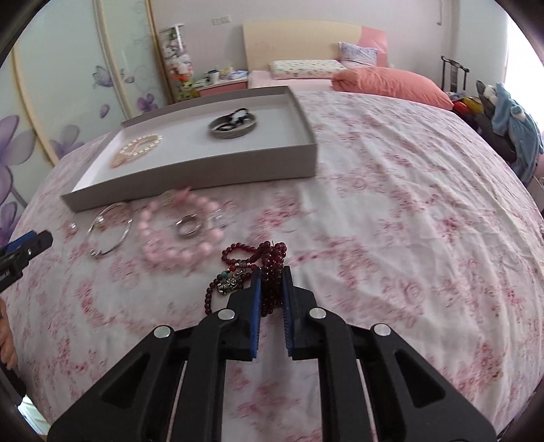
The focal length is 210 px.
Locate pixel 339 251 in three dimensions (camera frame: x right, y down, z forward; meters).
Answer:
(0.046, 0.021, 0.137)

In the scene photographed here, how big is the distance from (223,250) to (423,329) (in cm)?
14.7

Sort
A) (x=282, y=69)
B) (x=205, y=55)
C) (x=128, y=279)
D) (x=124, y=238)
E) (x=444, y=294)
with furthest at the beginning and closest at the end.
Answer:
1. (x=205, y=55)
2. (x=282, y=69)
3. (x=124, y=238)
4. (x=128, y=279)
5. (x=444, y=294)

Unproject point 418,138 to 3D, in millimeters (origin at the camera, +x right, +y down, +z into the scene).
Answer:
(210, -118, 231)

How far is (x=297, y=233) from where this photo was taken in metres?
0.149

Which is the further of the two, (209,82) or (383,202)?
(209,82)

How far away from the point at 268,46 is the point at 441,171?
206.8cm

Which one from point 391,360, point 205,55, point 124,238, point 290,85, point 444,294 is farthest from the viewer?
point 205,55

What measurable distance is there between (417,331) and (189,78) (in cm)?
227.2

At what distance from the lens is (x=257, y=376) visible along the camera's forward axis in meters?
0.091

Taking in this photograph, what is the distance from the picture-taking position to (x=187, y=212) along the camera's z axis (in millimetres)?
172

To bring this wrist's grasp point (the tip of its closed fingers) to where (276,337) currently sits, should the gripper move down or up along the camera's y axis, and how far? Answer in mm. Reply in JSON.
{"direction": "down", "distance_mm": 29}

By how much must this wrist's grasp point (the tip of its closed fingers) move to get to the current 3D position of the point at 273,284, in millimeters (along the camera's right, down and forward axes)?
(0, -3, -20)

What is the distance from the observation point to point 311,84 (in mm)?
1272

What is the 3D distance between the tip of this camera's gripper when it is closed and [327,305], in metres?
0.038

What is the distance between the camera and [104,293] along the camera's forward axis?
4.90 inches

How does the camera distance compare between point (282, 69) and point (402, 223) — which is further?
point (282, 69)

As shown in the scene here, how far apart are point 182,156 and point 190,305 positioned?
0.597 feet

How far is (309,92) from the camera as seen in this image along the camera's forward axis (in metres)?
0.359

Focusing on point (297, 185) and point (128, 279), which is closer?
point (128, 279)

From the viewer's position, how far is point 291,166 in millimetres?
174

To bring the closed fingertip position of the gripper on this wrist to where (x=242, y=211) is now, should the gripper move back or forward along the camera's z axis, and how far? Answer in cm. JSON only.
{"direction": "forward", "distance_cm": 3.8}

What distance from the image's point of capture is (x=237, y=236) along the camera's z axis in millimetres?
152

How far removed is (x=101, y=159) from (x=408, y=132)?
491 mm

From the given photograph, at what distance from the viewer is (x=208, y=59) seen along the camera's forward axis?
1.579 metres

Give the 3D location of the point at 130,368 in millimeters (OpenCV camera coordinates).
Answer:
(-44, 46, 41)

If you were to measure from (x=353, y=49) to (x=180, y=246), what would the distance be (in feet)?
7.341
